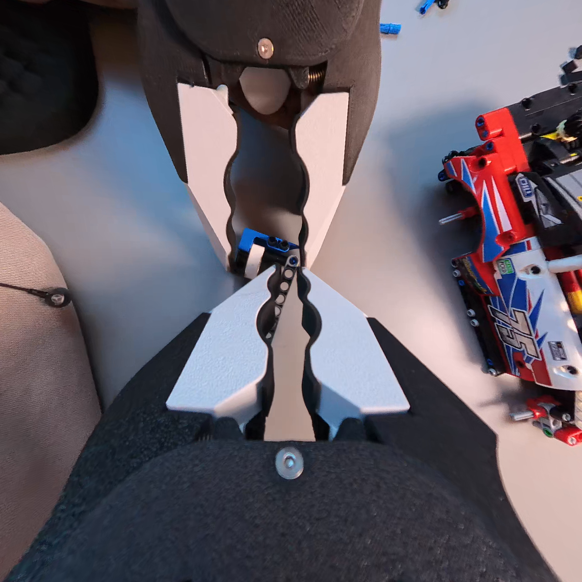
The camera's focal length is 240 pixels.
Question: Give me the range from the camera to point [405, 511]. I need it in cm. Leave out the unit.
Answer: 4.3

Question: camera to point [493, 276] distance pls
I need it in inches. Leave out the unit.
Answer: 6.6

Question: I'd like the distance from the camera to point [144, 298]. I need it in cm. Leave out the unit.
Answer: 17.8

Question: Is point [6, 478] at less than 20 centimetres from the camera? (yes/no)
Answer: Yes.

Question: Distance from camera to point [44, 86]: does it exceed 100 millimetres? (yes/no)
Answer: Yes.

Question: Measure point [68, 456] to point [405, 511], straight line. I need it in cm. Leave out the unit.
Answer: 18.7

